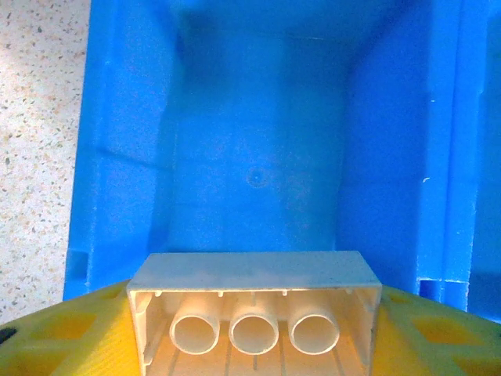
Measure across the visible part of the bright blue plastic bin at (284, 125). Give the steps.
Real size ≈ 16.3 cm
Opposite edges: (77, 154), (477, 154)
Size in pixels = 477 - 77 = 400 px
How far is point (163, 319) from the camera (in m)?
0.083
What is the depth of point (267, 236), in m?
0.231
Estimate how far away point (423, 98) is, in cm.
13.0
